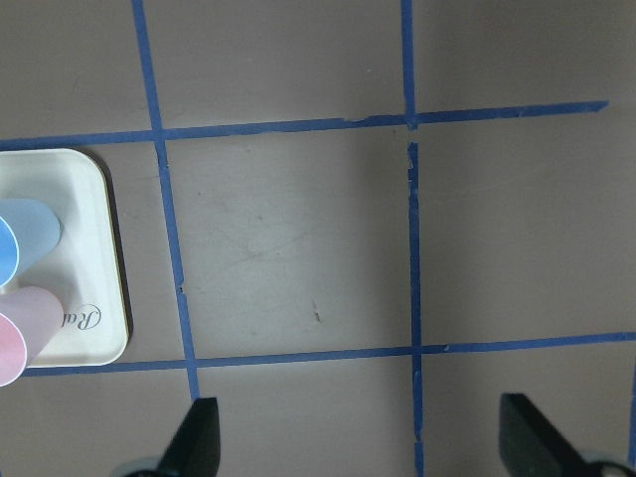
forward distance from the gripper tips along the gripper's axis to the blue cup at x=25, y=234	23 cm
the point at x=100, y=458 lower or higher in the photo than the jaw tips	lower
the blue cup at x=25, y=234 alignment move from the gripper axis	left: 26 cm and up: 4 cm
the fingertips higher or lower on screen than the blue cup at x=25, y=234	lower
